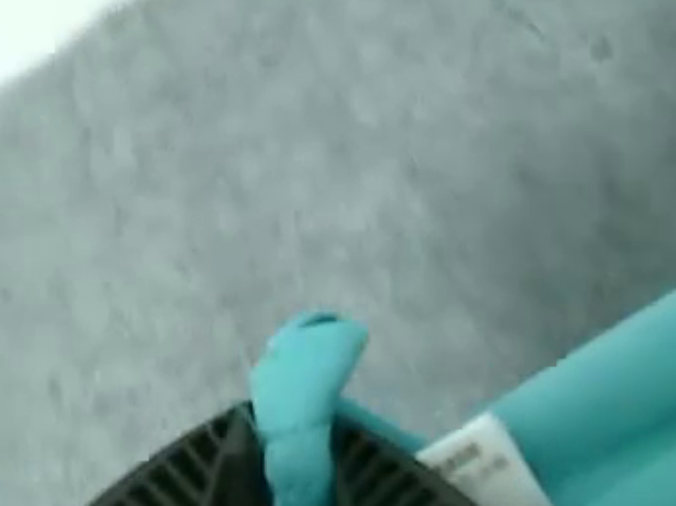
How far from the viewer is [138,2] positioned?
0.331 metres

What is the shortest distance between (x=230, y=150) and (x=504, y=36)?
0.313 ft

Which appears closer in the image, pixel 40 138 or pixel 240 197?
pixel 240 197

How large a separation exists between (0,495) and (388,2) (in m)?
0.204

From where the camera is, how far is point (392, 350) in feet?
0.831

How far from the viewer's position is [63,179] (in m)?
0.319

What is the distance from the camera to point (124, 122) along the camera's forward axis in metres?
0.316

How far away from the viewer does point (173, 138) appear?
1.004 feet

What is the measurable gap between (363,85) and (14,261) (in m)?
0.140

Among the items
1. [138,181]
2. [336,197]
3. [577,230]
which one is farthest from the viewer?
[138,181]

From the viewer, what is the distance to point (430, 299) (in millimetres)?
254

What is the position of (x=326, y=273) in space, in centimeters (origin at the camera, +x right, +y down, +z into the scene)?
(-0.4, 0.6, 26.9)

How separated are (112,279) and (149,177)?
37 mm

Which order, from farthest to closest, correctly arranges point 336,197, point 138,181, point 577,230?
point 138,181, point 336,197, point 577,230

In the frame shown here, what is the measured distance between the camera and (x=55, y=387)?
29.3 cm

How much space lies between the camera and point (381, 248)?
26.4 cm

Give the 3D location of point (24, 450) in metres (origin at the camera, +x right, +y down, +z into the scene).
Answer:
(-0.103, 0.065, 0.289)

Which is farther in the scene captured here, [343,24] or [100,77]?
[100,77]

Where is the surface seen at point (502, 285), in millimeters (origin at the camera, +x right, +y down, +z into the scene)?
(46, 9, 247)

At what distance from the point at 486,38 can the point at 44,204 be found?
0.166m

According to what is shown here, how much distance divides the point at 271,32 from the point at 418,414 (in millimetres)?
142

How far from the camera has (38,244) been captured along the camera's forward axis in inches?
12.36

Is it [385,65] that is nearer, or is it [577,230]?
[577,230]
